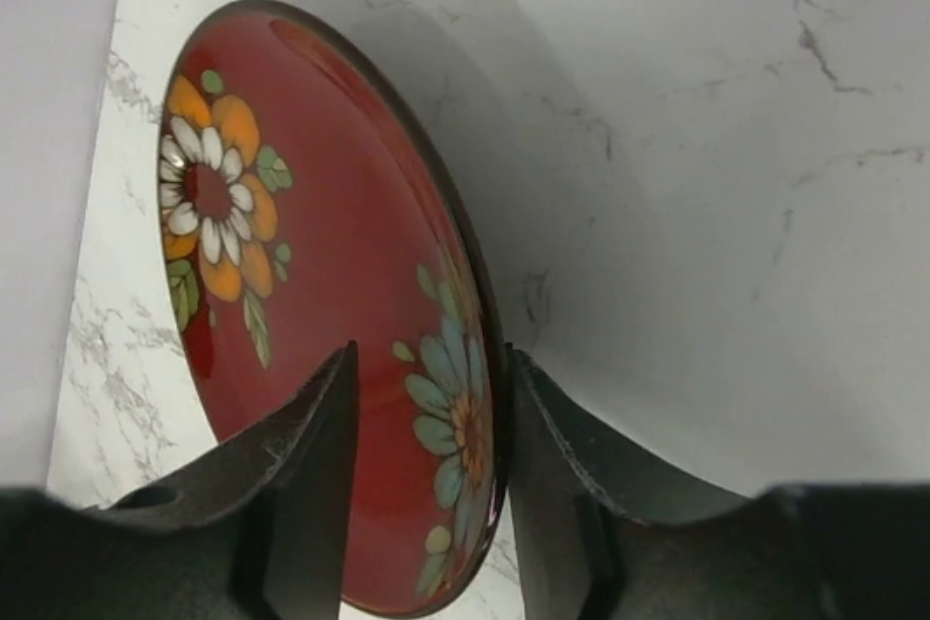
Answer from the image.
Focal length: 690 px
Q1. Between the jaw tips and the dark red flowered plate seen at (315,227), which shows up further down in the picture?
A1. The jaw tips.

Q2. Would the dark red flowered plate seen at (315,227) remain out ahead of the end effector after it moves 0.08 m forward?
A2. No.

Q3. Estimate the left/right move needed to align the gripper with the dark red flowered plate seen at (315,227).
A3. Left 0.030 m.

